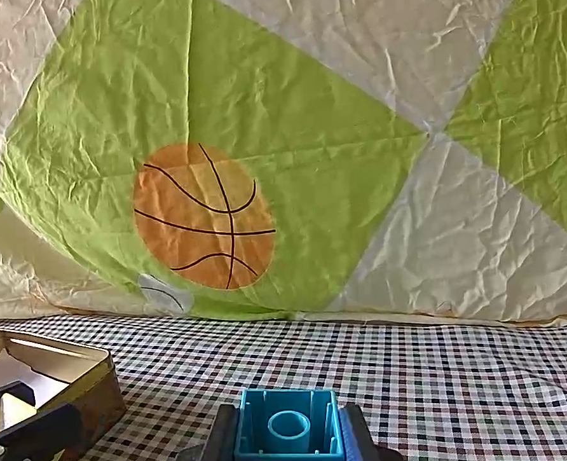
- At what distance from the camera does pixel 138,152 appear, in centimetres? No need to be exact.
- Pixel 138,152 sits about 40 centimetres away.
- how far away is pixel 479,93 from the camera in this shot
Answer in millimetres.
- I'd estimate 349 millimetres.
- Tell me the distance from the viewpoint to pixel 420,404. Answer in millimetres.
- Pixel 420,404 sits about 270 millimetres away.
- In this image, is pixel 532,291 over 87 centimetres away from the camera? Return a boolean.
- false
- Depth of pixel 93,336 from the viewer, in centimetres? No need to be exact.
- Around 42 centimetres.
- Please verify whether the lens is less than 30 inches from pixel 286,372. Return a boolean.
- true
